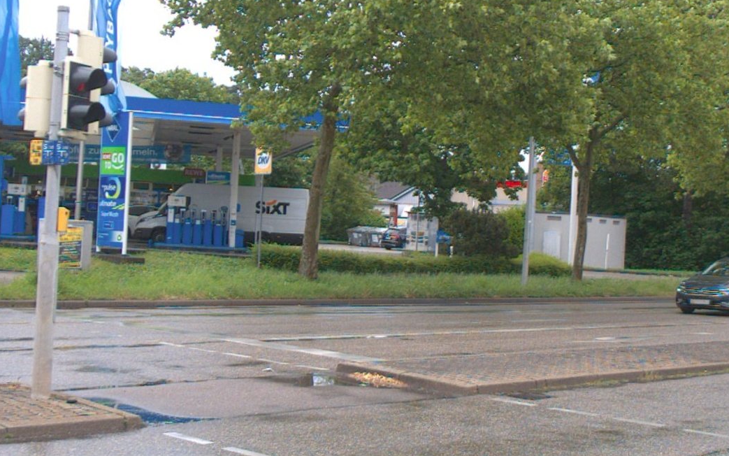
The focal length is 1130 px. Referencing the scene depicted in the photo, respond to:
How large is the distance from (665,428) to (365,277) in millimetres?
20443

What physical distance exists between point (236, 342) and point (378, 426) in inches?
257

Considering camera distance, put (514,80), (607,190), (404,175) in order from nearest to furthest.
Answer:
1. (514,80)
2. (404,175)
3. (607,190)

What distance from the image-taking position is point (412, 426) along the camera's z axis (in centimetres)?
931

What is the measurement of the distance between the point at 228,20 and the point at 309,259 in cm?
605

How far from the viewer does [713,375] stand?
14230mm

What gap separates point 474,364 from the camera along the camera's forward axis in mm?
13225

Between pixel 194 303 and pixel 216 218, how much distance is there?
66.8 ft

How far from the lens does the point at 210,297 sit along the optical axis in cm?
2451

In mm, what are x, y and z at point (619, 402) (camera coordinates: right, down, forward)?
(2516, 1643, 11215)

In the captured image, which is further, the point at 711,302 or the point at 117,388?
the point at 711,302

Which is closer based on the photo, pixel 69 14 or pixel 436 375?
pixel 69 14

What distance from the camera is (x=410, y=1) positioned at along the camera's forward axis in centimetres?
2349

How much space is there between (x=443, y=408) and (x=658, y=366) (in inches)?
182

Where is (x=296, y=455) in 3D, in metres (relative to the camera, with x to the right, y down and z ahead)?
(-0.47, 1.48, 7.72)

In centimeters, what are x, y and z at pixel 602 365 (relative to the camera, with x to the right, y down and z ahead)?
(292, 161, 1396)

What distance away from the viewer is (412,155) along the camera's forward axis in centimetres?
5500

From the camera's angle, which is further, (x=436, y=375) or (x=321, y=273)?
(x=321, y=273)

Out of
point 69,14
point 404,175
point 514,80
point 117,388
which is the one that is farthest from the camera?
point 404,175

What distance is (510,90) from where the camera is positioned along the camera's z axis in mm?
26360

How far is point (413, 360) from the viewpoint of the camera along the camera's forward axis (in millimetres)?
13376

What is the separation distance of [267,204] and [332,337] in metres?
29.2

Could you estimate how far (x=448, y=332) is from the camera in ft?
62.0
